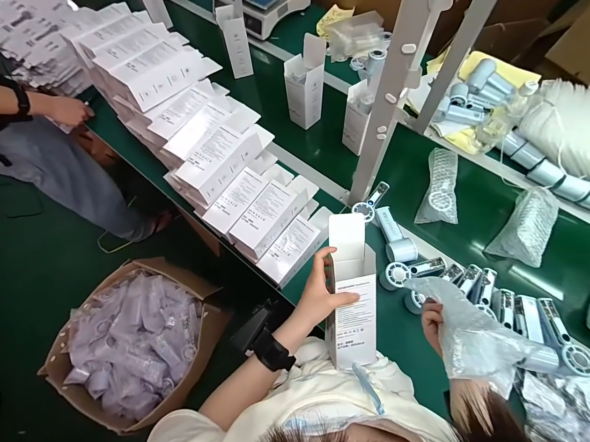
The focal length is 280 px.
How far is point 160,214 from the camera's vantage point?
1.599 m

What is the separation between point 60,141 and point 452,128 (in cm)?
133.0

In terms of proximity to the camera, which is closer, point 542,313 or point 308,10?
point 542,313

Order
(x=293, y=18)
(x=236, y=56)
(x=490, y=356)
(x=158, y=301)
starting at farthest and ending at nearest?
(x=293, y=18) → (x=158, y=301) → (x=236, y=56) → (x=490, y=356)

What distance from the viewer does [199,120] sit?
653mm

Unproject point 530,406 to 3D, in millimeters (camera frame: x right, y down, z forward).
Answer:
(460, 362, 543)

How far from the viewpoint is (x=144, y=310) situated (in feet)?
3.436

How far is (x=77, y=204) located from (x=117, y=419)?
825 millimetres

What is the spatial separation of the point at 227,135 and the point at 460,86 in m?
0.720

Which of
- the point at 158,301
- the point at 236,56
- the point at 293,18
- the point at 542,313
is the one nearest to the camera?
the point at 542,313

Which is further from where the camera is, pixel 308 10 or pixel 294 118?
pixel 308 10

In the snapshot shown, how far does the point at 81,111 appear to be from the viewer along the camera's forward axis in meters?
0.910

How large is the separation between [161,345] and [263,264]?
623 millimetres

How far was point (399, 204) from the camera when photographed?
102.6cm

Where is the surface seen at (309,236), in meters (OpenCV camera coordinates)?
(0.035, 0.038, 0.671)

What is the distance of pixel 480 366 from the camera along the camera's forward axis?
0.339 metres

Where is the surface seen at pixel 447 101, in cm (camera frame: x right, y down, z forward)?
(46.0, -36.1, 83.8)

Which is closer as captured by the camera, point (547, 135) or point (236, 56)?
point (547, 135)

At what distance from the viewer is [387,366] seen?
0.496 metres

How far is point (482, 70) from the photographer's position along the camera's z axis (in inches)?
34.39

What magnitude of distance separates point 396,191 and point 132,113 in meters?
0.862

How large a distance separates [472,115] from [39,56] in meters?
1.367

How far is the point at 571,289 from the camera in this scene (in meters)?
0.769
